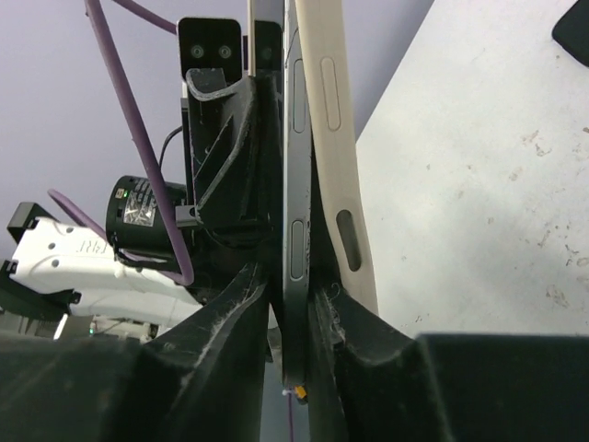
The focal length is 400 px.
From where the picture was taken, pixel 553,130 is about 14 in away.
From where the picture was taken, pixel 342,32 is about 4 in away.
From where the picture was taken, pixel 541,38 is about 16 in away.
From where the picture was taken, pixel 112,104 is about 26 in away.
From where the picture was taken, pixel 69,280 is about 15 in away.
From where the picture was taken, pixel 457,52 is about 21 in away.
